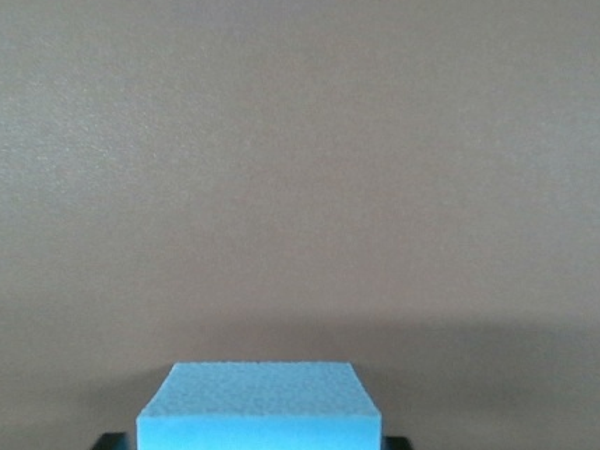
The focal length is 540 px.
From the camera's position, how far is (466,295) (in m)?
0.186

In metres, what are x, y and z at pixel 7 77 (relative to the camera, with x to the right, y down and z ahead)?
(-0.096, -0.049, 0.180)

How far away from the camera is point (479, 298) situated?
0.609ft

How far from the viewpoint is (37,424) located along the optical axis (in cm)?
17.6

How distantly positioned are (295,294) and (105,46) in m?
0.104

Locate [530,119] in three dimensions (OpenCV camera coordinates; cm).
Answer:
(7.9, -3.6, 18.9)

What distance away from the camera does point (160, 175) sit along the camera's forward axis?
0.181 m

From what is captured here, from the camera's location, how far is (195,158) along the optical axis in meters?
0.182

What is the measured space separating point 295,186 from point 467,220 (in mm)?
60

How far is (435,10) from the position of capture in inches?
7.41

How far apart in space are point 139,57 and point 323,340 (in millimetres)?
113

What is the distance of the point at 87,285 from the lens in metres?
0.179

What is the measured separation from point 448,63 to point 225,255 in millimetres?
100

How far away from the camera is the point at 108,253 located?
0.180m

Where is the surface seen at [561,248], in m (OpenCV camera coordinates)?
(0.091, 0.008, 0.188)

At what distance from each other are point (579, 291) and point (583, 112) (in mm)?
62

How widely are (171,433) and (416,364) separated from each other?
9.4cm

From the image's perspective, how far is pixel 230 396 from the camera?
0.140 meters
